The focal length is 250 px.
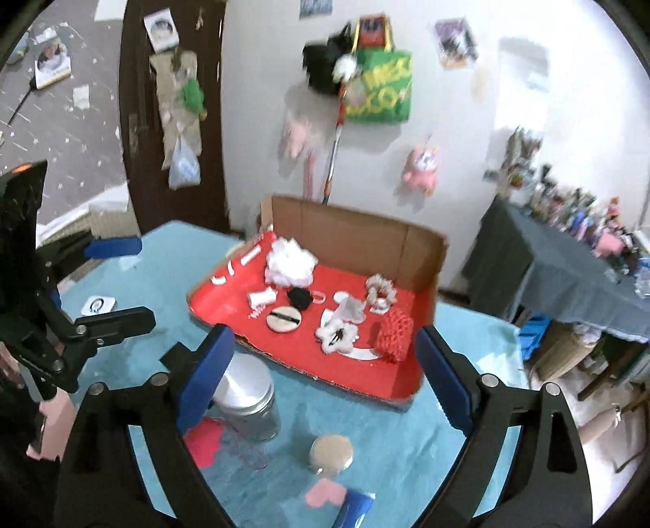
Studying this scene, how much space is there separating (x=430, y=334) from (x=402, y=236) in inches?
13.93

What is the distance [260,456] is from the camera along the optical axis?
22.1 centimetres

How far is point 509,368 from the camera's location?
1.023 ft

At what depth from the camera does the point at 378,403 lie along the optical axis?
287mm

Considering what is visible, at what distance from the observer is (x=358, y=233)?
465mm

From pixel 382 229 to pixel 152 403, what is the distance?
428 millimetres

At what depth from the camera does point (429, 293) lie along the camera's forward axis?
1.369ft

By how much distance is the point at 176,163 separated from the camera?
4.038 ft

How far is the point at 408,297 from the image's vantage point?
18.16 inches

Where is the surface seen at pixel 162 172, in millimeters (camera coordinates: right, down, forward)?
(-985, -530, 1248)

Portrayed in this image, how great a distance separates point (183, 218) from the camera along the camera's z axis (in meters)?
1.521

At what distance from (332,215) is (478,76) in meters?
1.153

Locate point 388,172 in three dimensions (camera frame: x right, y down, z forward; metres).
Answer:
(0.362, -0.478, 1.286)

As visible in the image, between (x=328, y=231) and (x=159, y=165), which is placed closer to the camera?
(x=328, y=231)

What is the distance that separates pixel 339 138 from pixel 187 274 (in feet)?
3.764

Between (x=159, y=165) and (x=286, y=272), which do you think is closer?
(x=286, y=272)

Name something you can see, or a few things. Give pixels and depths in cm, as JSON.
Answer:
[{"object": "silver-lidded jar", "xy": [248, 400], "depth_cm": 17.2}, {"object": "small jar", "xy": [331, 453], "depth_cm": 17.5}, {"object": "white fluffy star clip", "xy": [336, 334], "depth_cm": 37.7}, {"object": "black strap", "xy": [284, 317], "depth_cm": 38.9}]

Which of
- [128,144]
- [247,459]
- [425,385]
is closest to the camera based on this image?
[247,459]
